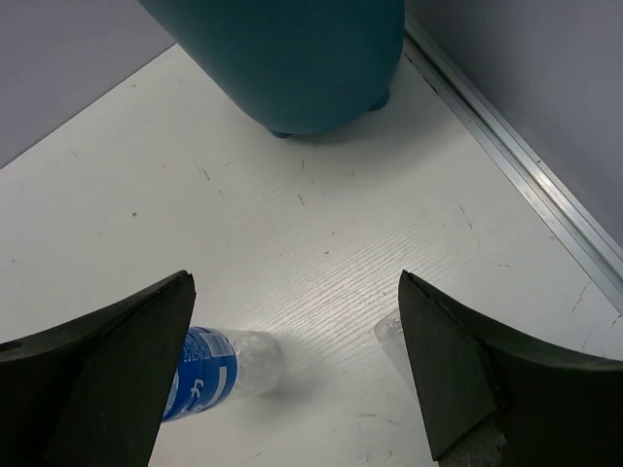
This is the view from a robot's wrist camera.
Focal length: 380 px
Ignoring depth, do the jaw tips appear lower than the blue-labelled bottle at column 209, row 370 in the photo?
no
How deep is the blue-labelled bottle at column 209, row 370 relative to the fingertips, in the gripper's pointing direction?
0.6 inches
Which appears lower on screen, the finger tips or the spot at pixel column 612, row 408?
the spot at pixel column 612, row 408
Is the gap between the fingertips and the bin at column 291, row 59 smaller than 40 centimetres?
yes
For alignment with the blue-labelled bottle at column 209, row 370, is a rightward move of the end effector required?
no
